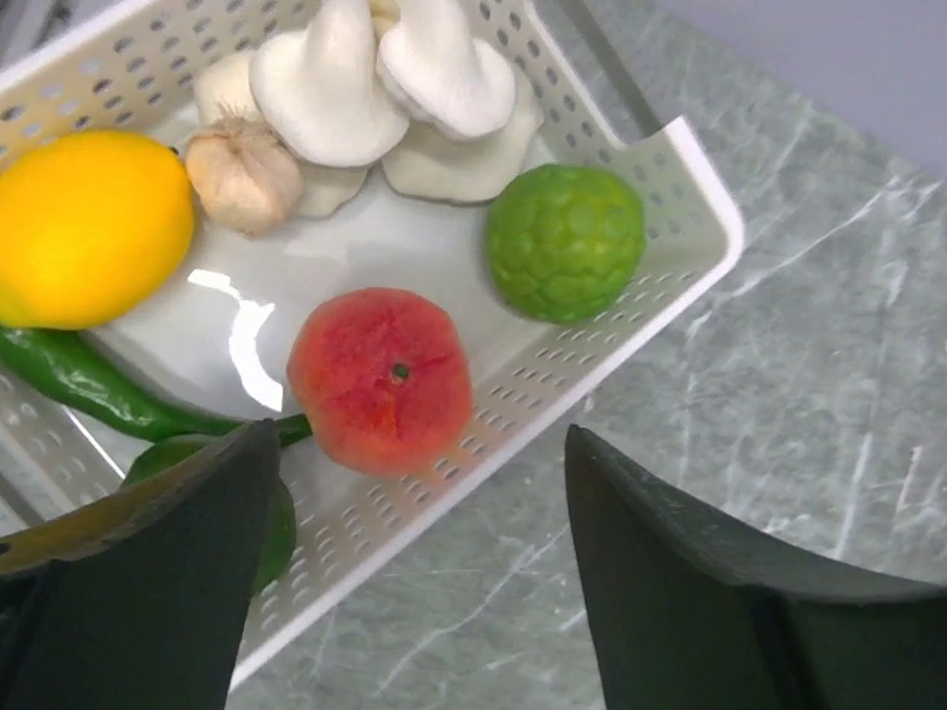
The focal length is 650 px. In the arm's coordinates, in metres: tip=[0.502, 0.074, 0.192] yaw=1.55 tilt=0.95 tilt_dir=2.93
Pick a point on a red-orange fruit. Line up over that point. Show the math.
Red-orange fruit: at (380, 381)
Where the gripper would land: (364, 418)
Error right in the picture ≈ 0.007 m
Error up in the picture ≈ 0.013 m
Picture right, in the arm's axes = (cos(yaw), sin(yaw)) = (cos(1.55), sin(1.55)) = (0.021, 1.000)
Picture up, in the arm's axes = (-sin(yaw), cos(yaw)) = (-1.000, 0.021)
Move = error right × picture right + error up × picture up = 0.007 × (0.021, 1.000) + 0.013 × (-1.000, 0.021) = (-0.013, 0.007) m
Target = tip + move = (0.502, 0.074) + (-0.013, 0.007) = (0.489, 0.081) m
Length of the move = √((-0.013)² + 0.007²) = 0.015 m
Already lined up (within 0.02 m)? 0.015 < 0.02, so yes
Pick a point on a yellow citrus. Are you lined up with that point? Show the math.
Yellow citrus: at (81, 227)
Where the gripper would land: (364, 418)
Error right in the picture ≈ -0.101 m
Error up in the picture ≈ 0.067 m
Picture right, in the arm's axes = (cos(yaw), sin(yaw)) = (cos(1.55), sin(1.55)) = (0.021, 1.000)
Picture up, in the arm's axes = (-sin(yaw), cos(yaw)) = (-1.000, 0.021)
Move = error right × picture right + error up × picture up = -0.101 × (0.021, 1.000) + 0.067 × (-1.000, 0.021) = (-0.069, -0.100) m
Target = tip + move = (0.502, 0.074) + (-0.069, -0.100) = (0.433, -0.026) m
Length of the move = √((-0.069)² + (-0.100)²) = 0.121 m
Lined up (within 0.02 m)? 0.121 ≥ 0.02, so no
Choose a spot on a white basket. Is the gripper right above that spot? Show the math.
White basket: at (699, 224)
Where the gripper would land: (364, 418)
Error right in the picture ≈ 0.144 m
Error up in the picture ≈ 0.083 m
Picture right, in the arm's axes = (cos(yaw), sin(yaw)) = (cos(1.55), sin(1.55)) = (0.021, 1.000)
Picture up, in the arm's axes = (-sin(yaw), cos(yaw)) = (-1.000, 0.021)
Move = error right × picture right + error up × picture up = 0.144 × (0.021, 1.000) + 0.083 × (-1.000, 0.021) = (-0.080, 0.146) m
Target = tip + move = (0.502, 0.074) + (-0.080, 0.146) = (0.422, 0.220) m
Length of the move = √((-0.080)² + 0.146²) = 0.166 m
Lined up (within 0.02 m)? 0.166 ≥ 0.02, so no
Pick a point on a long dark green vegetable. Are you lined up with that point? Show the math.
Long dark green vegetable: at (56, 366)
Where the gripper would land: (364, 418)
Error right in the picture ≈ -0.119 m
Error up in the picture ≈ 0.018 m
Picture right, in the arm's axes = (cos(yaw), sin(yaw)) = (cos(1.55), sin(1.55)) = (0.021, 1.000)
Picture up, in the arm's axes = (-sin(yaw), cos(yaw)) = (-1.000, 0.021)
Move = error right × picture right + error up × picture up = -0.119 × (0.021, 1.000) + 0.018 × (-1.000, 0.021) = (-0.020, -0.119) m
Target = tip + move = (0.502, 0.074) + (-0.020, -0.119) = (0.482, -0.045) m
Length of the move = √((-0.020)² + (-0.119)²) = 0.121 m
Lined up (within 0.02 m)? 0.121 ≥ 0.02, so no
